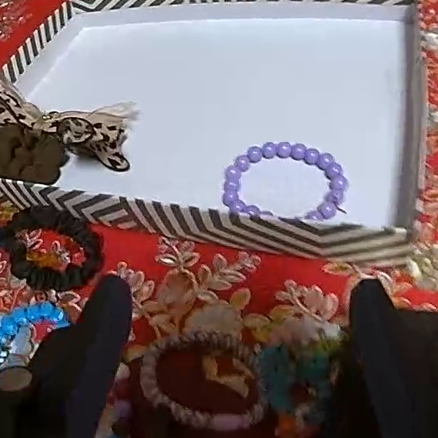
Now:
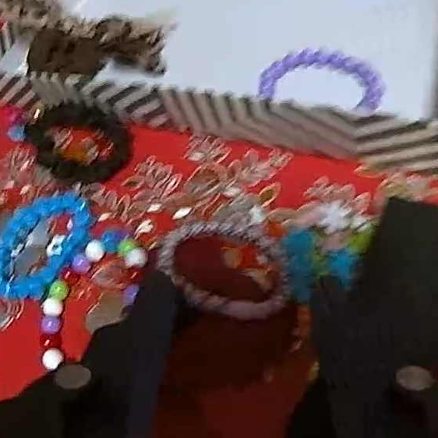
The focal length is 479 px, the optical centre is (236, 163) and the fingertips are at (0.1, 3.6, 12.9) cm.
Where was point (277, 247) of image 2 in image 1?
[252, 355]
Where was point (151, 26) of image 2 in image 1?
[112, 120]
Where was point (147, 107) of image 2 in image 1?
[115, 214]
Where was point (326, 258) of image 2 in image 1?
[300, 366]
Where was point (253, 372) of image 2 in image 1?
out of view
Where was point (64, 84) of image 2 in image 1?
[30, 190]
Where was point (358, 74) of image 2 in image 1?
[320, 167]
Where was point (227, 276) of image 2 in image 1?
[208, 390]
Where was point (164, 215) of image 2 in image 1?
[141, 322]
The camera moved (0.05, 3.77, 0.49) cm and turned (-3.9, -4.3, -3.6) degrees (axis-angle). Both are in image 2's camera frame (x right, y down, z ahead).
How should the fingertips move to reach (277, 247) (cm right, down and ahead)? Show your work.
In image 1: (252, 355)
Lens distortion: too large to triangulate
Estimated depth ~ 21.0 cm
Right of the camera = (x - centre x) * depth / focal length = (277 - 236) * 21.0 / 479 = 1.8 cm
Down from the camera = (y - centre y) * depth / focal length = (247 - 163) * 21.0 / 479 = 3.7 cm
Offset = (right, down, depth) - fingertips = (1.8, 3.7, 21.0) - (0.1, 3.6, 12.9) = (1.7, 0.1, 8.1) cm
Would closing now pinch that exact spot? no
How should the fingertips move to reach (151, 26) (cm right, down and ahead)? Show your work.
In image 1: (112, 120)
Lens distortion: too large to triangulate
Estimated depth ~ 30.9 cm
Right of the camera ~ -5.7 cm
Down from the camera ~ -9.3 cm
Offset = (right, down, depth) - fingertips = (-5.7, -9.3, 30.9) - (0.1, 3.6, 12.9) = (-5.8, -12.9, 18.0) cm
Would closing now pinch that exact spot? no
